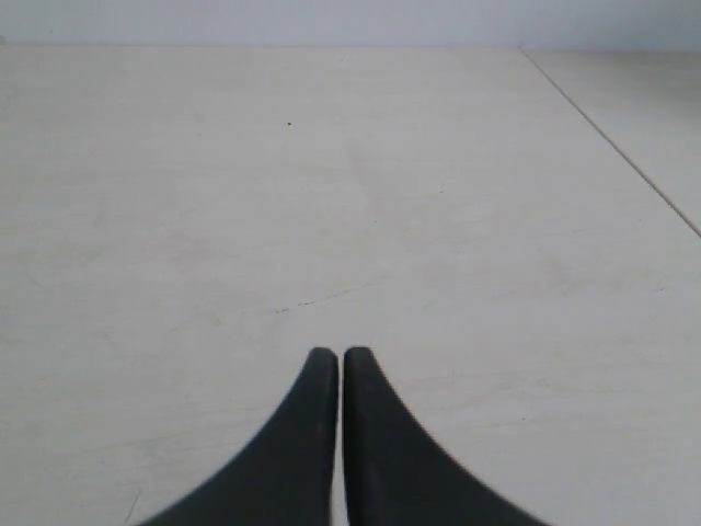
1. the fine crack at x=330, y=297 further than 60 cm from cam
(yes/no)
No.
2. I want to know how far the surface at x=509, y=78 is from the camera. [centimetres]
The depth is 61.1 cm.
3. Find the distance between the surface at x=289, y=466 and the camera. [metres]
Looks like 0.072 m.
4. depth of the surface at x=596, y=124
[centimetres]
Roughly 53.9 cm from the viewpoint.
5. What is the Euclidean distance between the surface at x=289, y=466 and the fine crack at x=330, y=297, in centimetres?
I'd say 26.4 cm.
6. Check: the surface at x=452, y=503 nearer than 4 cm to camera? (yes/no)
No.
